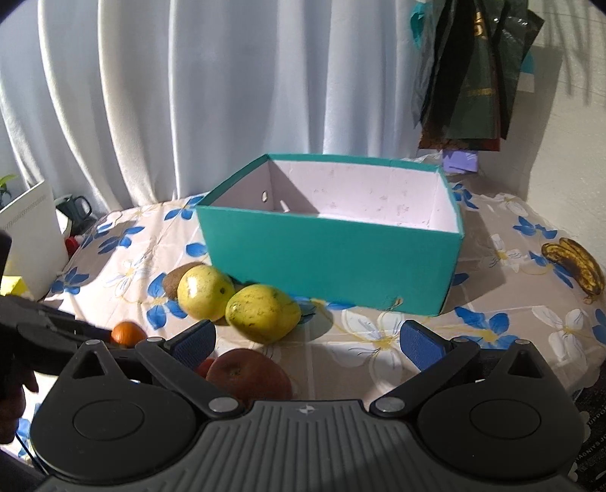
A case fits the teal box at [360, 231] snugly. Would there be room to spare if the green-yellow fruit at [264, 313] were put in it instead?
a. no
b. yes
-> b.
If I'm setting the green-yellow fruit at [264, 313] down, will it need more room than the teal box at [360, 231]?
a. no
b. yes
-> a.
